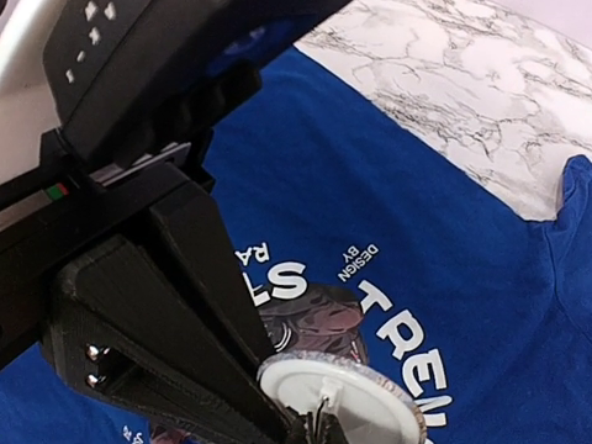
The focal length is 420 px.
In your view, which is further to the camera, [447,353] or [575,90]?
[575,90]

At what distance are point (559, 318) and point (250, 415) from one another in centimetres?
26.4

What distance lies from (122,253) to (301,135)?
299 millimetres

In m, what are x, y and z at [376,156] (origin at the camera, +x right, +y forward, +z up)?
(0.068, 0.349, 0.056)

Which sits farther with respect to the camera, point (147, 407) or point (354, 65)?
point (354, 65)

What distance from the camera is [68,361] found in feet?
0.33

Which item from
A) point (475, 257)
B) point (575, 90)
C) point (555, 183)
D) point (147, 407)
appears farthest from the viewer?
point (575, 90)

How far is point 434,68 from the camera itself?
40.1 centimetres

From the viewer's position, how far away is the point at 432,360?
0.26m

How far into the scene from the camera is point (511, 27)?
42.9cm

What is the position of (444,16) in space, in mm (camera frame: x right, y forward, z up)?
(179, 446, 249)

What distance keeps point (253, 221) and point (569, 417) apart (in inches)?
11.04

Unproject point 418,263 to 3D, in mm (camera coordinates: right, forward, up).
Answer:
(90, 299, -30)

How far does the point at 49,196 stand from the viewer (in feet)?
0.28

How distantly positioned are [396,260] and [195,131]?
0.25m

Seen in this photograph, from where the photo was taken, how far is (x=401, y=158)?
34.5cm

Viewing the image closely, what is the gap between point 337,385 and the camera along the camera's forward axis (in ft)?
0.28

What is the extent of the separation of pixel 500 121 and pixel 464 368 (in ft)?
0.77

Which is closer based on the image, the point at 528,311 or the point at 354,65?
the point at 528,311

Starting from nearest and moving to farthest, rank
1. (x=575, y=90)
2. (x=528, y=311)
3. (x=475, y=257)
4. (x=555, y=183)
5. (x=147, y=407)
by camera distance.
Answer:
(x=147, y=407) < (x=528, y=311) < (x=475, y=257) < (x=555, y=183) < (x=575, y=90)

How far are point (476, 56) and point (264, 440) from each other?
44.1cm

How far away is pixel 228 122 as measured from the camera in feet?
1.27

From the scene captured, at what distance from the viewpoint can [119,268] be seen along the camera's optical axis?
8.4 centimetres
